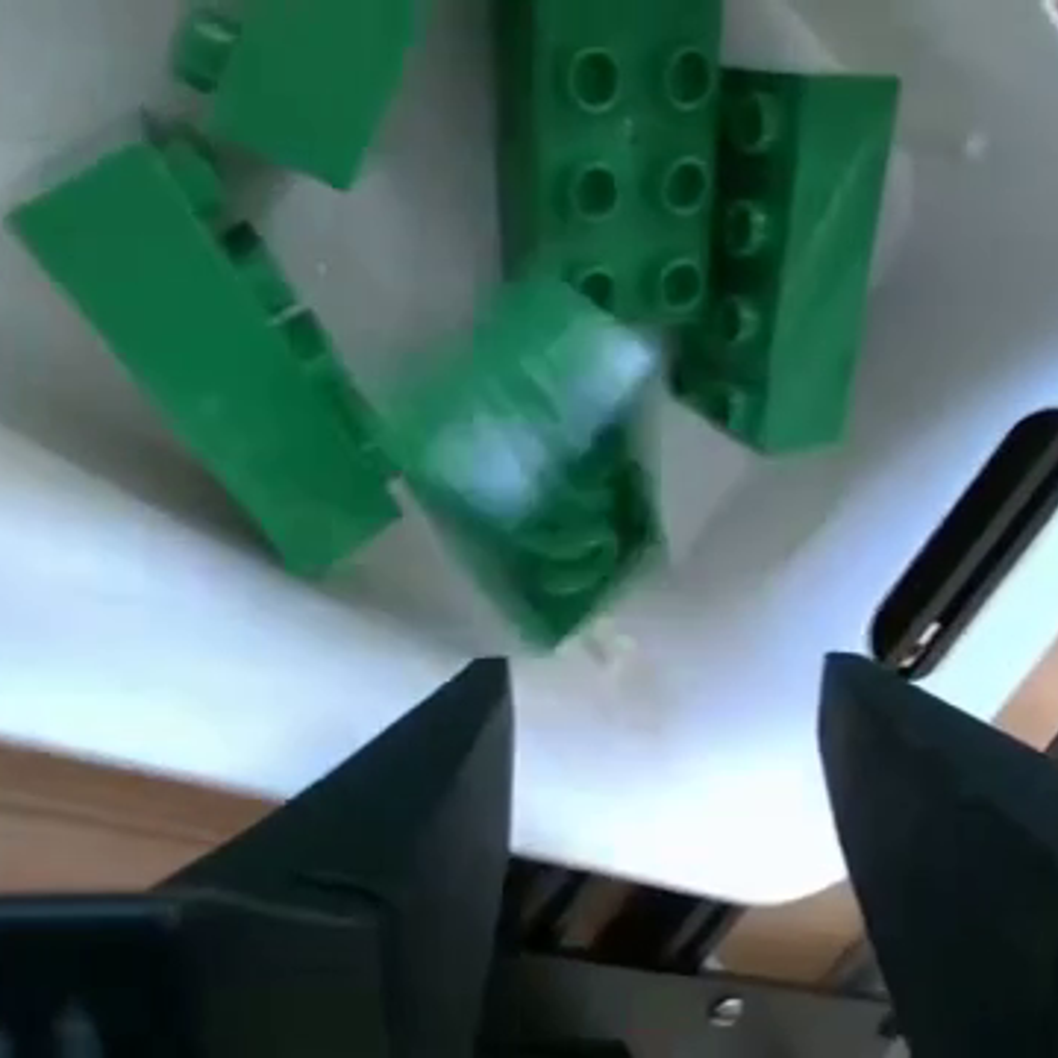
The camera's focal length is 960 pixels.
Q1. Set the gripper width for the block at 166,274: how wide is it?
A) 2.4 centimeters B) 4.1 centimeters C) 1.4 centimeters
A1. A)

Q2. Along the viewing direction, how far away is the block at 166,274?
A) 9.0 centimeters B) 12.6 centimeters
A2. B)

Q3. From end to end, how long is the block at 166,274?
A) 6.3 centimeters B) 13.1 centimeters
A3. A)

